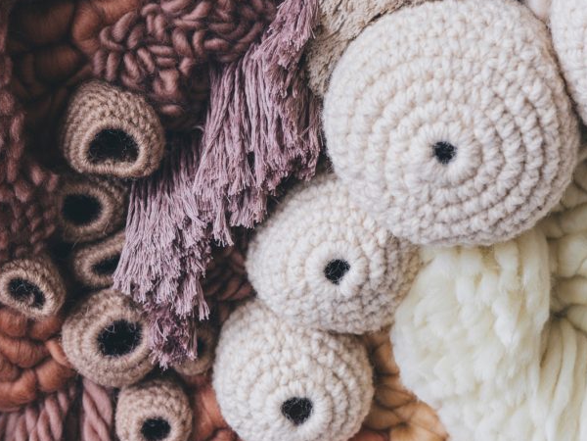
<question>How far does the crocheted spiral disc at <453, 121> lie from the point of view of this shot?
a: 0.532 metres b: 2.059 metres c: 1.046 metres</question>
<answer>a</answer>
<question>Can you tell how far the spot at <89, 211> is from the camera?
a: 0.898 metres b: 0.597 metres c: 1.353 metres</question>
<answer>b</answer>
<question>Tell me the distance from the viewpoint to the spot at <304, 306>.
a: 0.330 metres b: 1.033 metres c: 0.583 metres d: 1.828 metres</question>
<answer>c</answer>
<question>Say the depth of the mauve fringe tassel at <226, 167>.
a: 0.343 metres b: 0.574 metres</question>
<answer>b</answer>
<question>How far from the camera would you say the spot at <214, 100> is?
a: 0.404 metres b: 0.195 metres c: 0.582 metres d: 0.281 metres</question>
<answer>c</answer>
